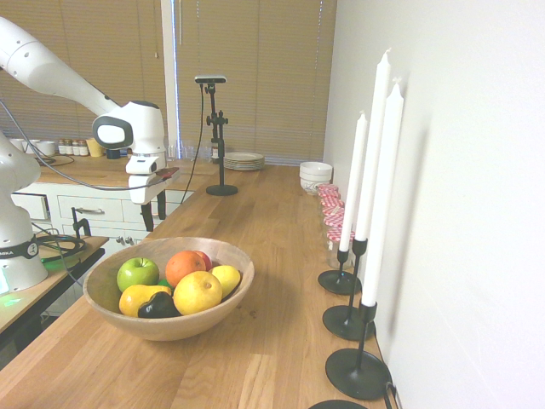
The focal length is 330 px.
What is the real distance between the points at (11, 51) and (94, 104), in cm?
20.7
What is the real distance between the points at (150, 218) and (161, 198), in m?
0.098
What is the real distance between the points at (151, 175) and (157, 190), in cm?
8.0
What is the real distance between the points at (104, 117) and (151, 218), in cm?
28.7
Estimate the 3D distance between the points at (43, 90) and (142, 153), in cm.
28.5
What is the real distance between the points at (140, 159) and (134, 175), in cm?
4.6
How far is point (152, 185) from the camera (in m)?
0.904
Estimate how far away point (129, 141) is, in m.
0.859
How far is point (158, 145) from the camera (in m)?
0.890
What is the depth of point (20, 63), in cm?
78.7
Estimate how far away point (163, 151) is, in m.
0.904
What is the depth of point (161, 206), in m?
1.013
